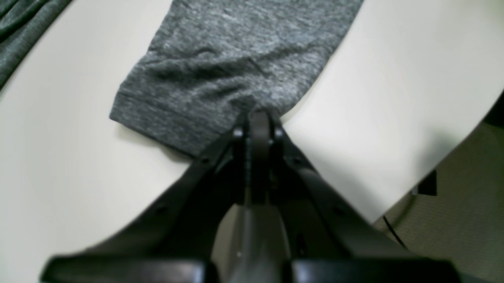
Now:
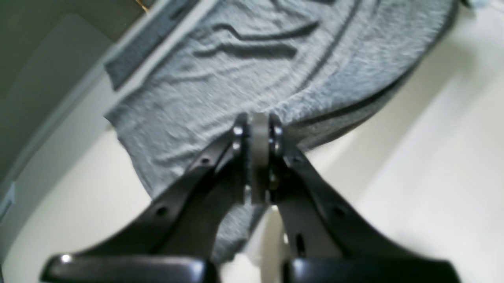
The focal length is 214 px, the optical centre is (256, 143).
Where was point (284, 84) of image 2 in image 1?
out of view
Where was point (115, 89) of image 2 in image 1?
out of view
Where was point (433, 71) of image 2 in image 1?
out of view
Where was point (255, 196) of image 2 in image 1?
on the gripper
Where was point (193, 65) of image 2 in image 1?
out of view
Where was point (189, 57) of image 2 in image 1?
out of view
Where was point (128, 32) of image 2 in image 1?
out of view
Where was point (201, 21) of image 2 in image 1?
out of view
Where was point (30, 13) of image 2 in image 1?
out of view
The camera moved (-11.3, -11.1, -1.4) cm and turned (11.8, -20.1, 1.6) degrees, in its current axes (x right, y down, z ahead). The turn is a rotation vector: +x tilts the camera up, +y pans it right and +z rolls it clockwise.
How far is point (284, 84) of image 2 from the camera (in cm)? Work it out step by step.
Match in image 1: out of view, so can't triangulate
Estimated depth ≈ 26.1 cm
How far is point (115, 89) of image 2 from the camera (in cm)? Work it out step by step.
Match in image 1: out of view, so can't triangulate
Estimated depth ≈ 44.1 cm
